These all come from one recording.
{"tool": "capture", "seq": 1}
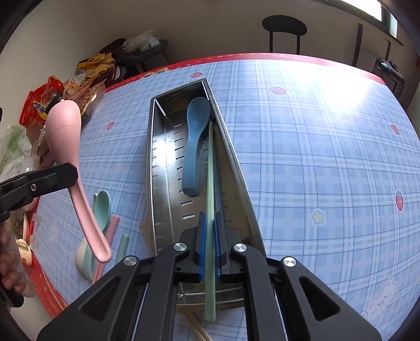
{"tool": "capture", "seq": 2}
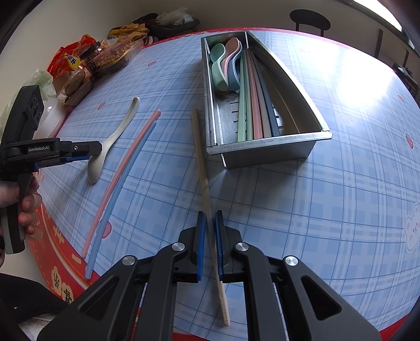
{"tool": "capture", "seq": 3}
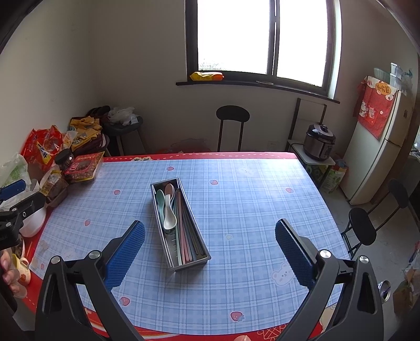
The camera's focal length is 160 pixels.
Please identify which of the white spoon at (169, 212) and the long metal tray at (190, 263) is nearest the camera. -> long metal tray
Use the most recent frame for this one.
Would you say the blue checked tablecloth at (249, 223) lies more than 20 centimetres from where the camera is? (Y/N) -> Y
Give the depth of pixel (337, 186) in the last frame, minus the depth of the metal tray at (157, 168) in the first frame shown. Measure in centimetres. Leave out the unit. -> 123.1
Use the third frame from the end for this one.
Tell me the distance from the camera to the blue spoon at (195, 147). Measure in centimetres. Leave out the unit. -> 19.3
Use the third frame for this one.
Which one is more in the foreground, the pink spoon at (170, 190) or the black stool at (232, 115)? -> pink spoon
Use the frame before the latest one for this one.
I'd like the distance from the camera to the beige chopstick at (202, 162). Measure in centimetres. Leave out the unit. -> 15.6
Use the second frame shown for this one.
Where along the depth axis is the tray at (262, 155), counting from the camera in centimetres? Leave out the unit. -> 12.6
